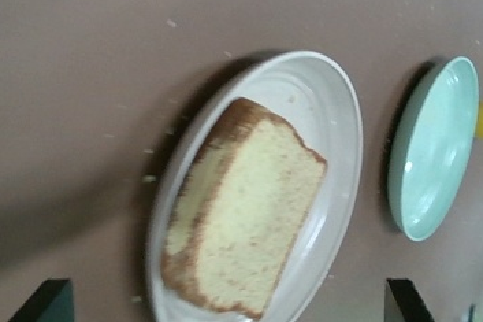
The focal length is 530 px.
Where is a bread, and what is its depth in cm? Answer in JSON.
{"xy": [244, 208], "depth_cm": 27.0}
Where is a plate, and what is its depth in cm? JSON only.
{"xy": [335, 115], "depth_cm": 38.1}
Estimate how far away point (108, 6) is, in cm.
23.3
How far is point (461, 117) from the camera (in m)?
0.62
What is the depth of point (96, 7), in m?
0.23
